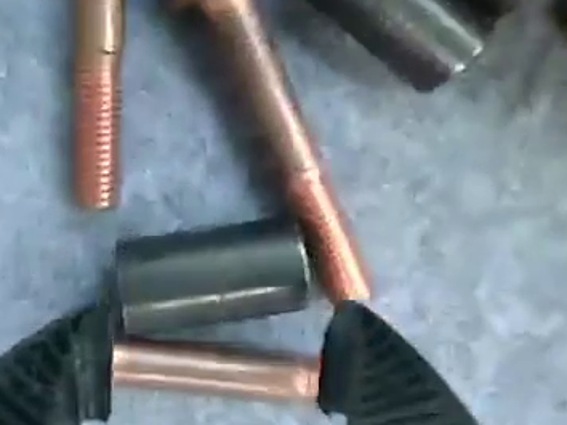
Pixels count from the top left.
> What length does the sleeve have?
3.5 cm
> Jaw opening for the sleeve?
1.7 cm
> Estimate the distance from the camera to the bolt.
13.8 cm
